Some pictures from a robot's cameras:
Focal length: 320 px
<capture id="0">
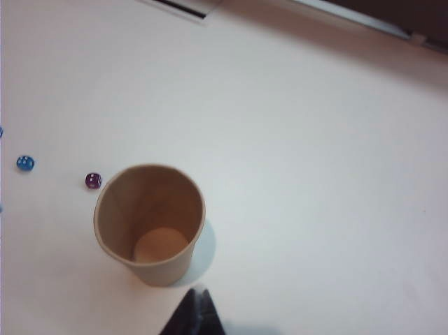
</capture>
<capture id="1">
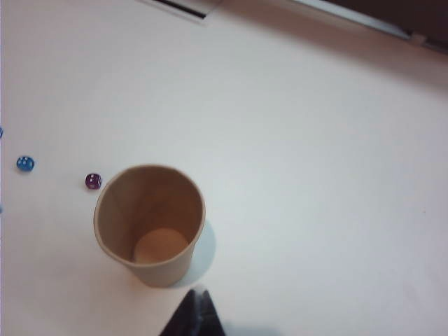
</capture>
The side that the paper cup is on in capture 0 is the left.
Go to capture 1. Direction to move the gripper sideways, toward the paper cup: left.
